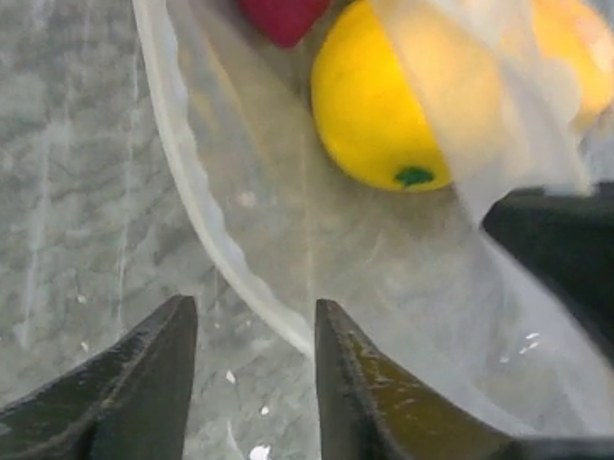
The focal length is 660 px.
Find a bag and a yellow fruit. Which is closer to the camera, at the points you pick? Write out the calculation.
Bag: at (482, 332), depth ≈ 30.5 cm
Yellow fruit: at (374, 129), depth ≈ 24.0 cm
Depths: 24.0 < 30.5
Closer: yellow fruit
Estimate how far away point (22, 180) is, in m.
0.21
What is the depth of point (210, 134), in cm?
25.7
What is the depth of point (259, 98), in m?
0.27
